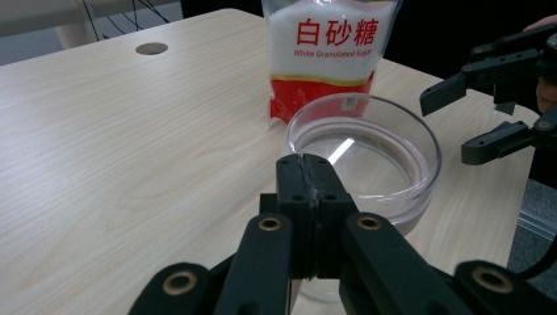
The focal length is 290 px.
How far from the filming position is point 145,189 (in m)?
0.24

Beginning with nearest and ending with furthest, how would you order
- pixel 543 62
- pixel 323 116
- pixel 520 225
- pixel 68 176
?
1. pixel 323 116
2. pixel 543 62
3. pixel 68 176
4. pixel 520 225

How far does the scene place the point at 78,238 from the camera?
0.21 metres

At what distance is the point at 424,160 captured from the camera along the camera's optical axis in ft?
0.46

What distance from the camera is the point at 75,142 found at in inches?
11.04

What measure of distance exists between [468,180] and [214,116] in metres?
0.27

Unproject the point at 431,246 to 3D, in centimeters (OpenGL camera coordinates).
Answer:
(11.8, -6.8, -21.9)

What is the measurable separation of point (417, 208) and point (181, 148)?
22.8cm

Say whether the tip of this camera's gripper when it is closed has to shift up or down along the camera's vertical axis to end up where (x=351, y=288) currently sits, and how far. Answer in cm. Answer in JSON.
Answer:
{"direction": "down", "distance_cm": 2.7}

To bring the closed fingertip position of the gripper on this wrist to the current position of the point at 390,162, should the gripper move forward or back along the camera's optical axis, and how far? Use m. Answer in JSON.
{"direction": "forward", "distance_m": 0.051}

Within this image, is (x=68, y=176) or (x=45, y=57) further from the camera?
(x=45, y=57)

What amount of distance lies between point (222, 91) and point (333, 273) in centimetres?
31.7

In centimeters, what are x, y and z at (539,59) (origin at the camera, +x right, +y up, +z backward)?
(19.9, 7.5, -21.6)

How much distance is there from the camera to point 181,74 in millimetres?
391

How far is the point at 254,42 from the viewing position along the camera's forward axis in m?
0.48

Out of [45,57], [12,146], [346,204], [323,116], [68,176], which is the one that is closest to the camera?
[346,204]

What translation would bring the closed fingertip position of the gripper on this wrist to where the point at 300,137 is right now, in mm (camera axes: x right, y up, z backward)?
(3, 19, -49)

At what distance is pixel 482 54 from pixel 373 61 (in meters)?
0.09

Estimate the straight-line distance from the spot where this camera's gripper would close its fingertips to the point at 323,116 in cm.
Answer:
6.9

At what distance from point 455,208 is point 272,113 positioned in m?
0.20

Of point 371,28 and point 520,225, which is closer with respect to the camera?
point 371,28

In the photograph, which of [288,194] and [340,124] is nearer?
[288,194]

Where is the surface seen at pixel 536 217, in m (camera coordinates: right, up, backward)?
(0.855, -0.197, -0.938)

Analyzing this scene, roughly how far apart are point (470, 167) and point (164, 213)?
0.29 meters

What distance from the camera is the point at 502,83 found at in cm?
23.7

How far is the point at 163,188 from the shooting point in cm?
24.6

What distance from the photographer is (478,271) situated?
0.189ft
